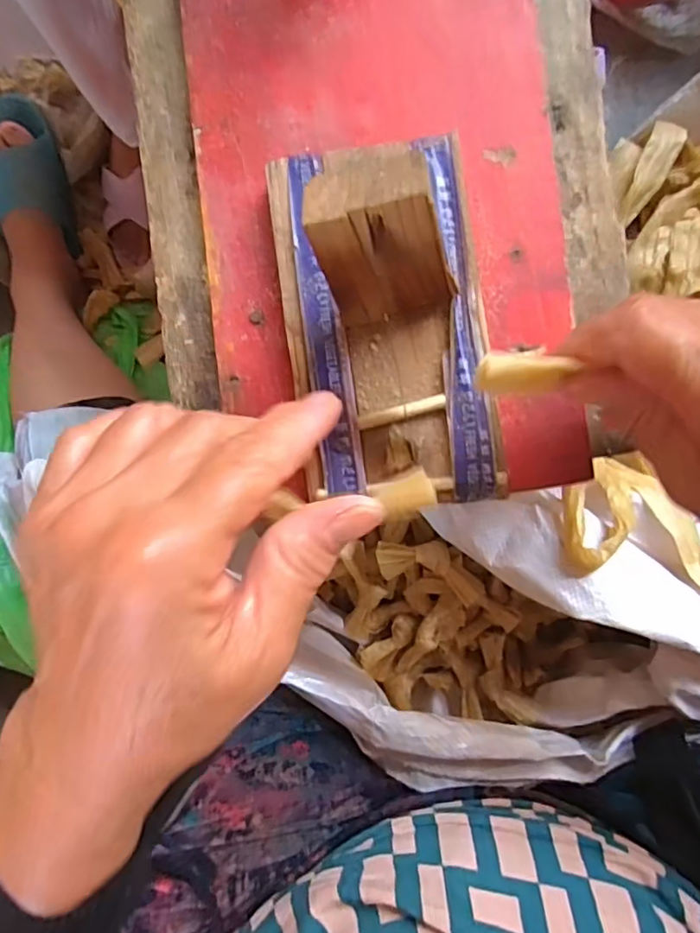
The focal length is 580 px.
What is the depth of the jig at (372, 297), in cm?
22.3
